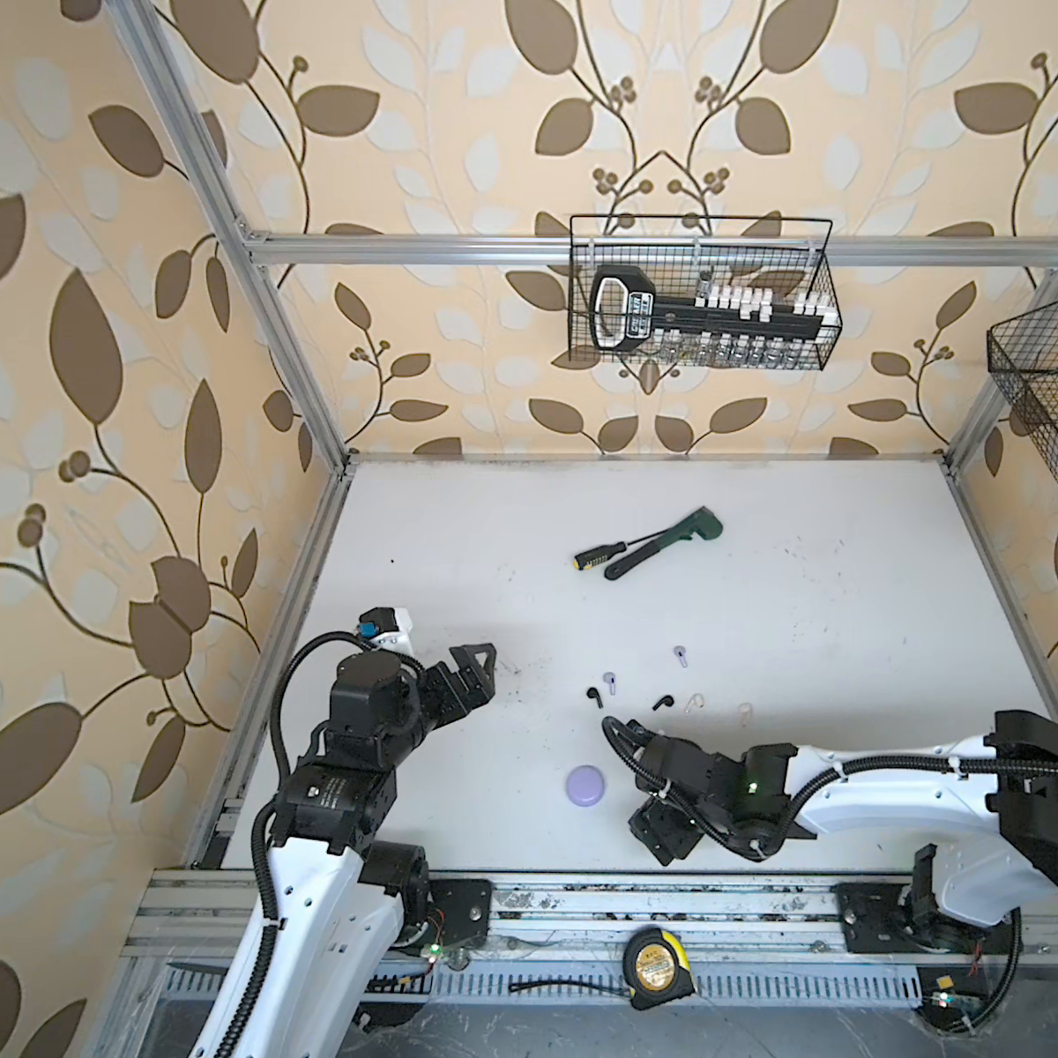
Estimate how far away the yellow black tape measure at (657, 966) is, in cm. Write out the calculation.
Edges: (623, 974), (691, 957)
Actual size: about 7.4 cm
Size in the image = sqrt((691 - 623)^2 + (974 - 957)^2) = 70 px
Focal length: about 650 px
Distance = focal length * actual size / size in the image = 650 * 7.4 / 70 = 68.7 cm
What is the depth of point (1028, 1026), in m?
0.69
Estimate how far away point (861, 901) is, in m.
0.76
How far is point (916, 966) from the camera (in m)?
0.72
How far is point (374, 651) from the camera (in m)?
0.67
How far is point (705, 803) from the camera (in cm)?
62.1
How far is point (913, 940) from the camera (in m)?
0.71
